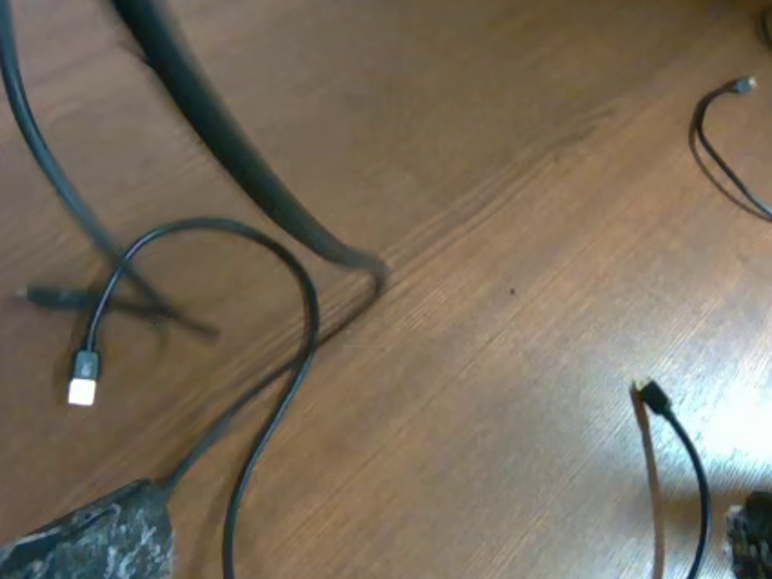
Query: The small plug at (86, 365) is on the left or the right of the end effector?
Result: left
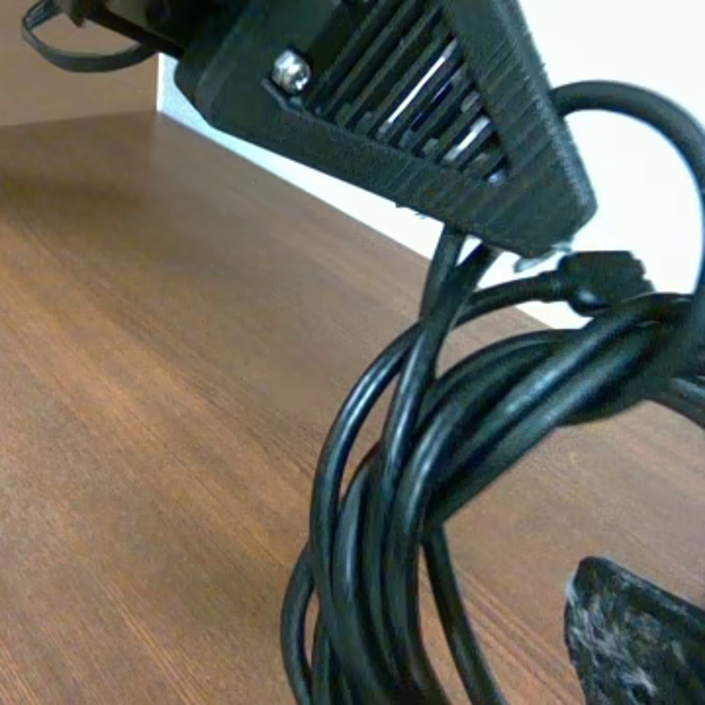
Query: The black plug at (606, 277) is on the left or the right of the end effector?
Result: right
